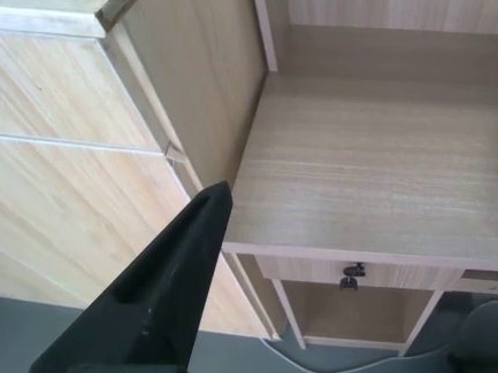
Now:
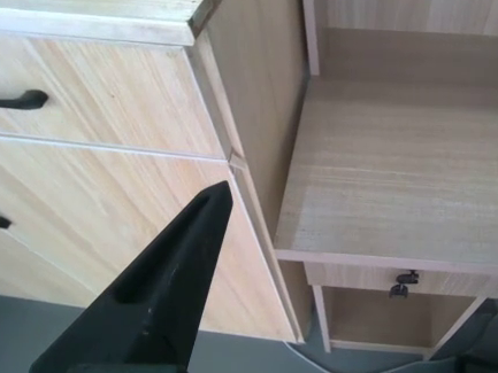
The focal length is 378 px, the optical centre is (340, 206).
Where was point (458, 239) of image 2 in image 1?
[402, 231]
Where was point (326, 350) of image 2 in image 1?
[300, 347]
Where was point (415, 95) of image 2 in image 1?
[372, 91]
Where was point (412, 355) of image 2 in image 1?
[387, 351]
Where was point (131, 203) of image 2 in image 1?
[81, 198]
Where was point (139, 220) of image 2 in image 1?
[93, 215]
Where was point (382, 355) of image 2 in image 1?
[357, 351]
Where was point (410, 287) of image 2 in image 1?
[359, 280]
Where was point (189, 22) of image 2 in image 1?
[97, 14]
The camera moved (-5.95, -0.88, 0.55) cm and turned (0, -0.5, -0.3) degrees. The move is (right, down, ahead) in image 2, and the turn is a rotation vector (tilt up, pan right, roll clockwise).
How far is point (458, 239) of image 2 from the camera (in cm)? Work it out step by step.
In image 1: (402, 231)
Lens distortion: small
Without the rotation = (402, 231) rotated by (0, 0.5, 0.3) degrees = (405, 231)
Parallax in x = 405 - 458 = -53 px
Pixels from centre = 405 - 340 = 65 px
Depth = (focal length * move right - pixels from centre * move ahead) / parallax = (378 * (-5.95) - 65 * 0.55) / (-53) = (-2249.1 - 35.75) / (-53) = -2284.85 / (-53) = 43.1 cm
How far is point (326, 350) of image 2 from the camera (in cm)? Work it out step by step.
In image 1: (300, 347)
Lens distortion: small
Without the rotation = (300, 347) rotated by (0, 0.5, 0.3) degrees = (303, 347)
Parallax in x = 303 - 326 = -23 px
Pixels from centre = 303 - 340 = -37 px
Depth = (focal length * move right - pixels from centre * move ahead) / parallax = (378 * (-5.95) - (-37) * 0.55) / (-23) = (-2249.1 - (-20.35)) / (-23) = -2228.75 / (-23) = 96.9 cm
